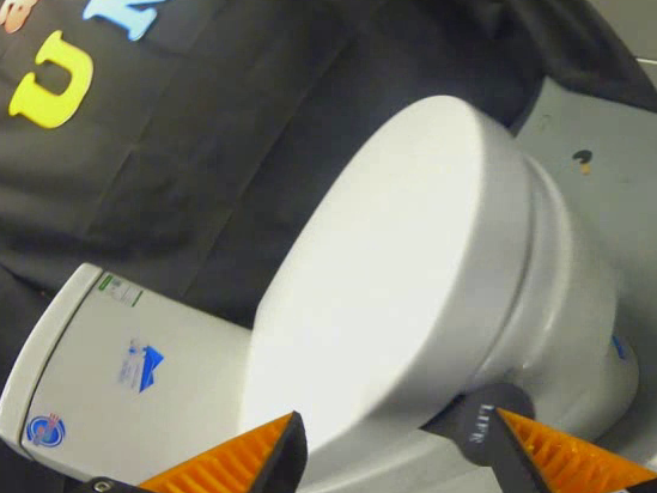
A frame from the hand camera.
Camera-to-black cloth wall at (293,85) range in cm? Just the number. 92.3
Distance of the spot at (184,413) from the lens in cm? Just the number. 37.2
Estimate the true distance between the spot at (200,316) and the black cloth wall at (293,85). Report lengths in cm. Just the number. 70.8
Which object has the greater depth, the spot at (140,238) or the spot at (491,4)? spot at (140,238)
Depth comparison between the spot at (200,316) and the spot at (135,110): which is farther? spot at (135,110)
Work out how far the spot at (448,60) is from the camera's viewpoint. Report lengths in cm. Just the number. 90.1
